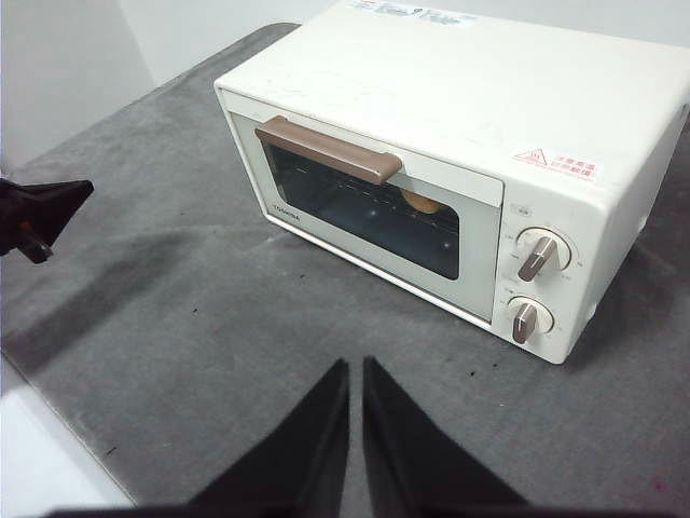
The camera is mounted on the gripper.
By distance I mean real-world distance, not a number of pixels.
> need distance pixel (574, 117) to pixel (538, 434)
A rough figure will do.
0.25 m or so.
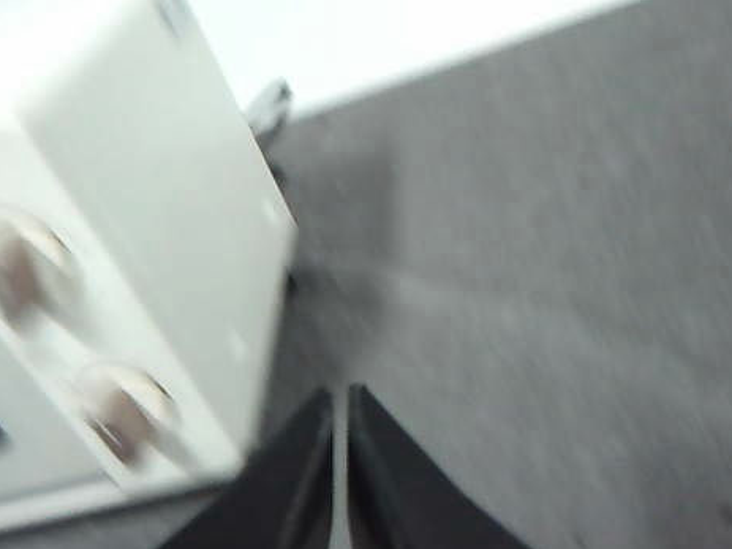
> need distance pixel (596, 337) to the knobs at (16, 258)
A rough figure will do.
0.25 m or so.
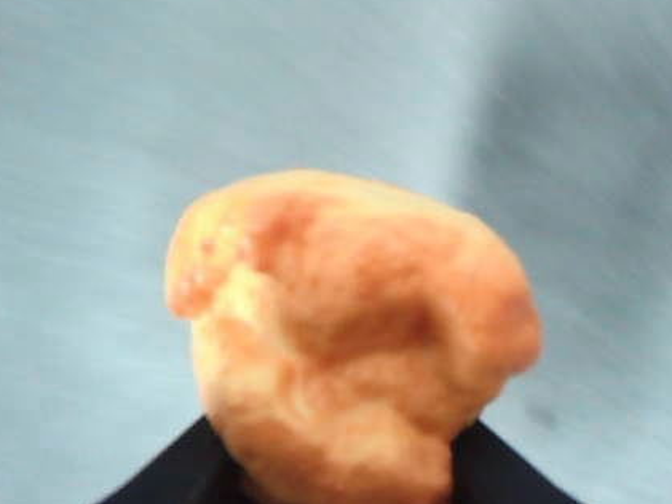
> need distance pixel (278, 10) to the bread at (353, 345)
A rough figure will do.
0.16 m or so.
